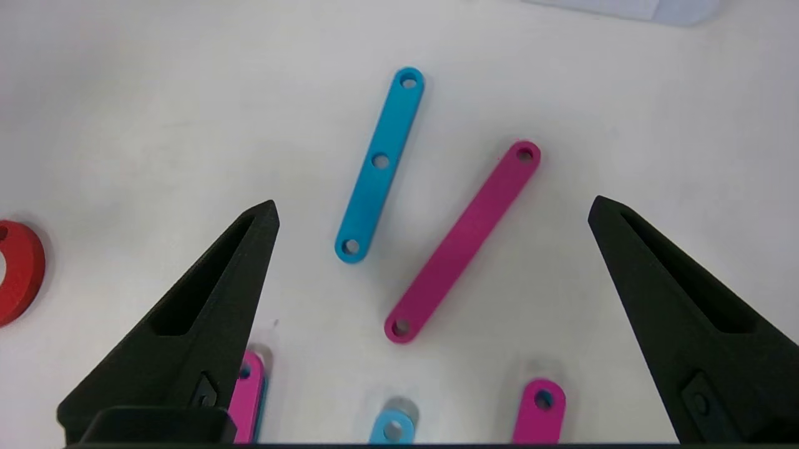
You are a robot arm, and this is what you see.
Operator: What is the longest measurement of the spare pink bar at pixel column 463, row 239?
Robot: 5.0 inches
Operator: Tell me how wide the spare pink bar at pixel column 463, row 239 is.
Robot: 0.7 inches
Operator: How much distance lies between the spare blue bar at pixel column 379, row 163 and the spare pink bar at pixel column 463, row 239, point to point?
Robot: 2.6 inches
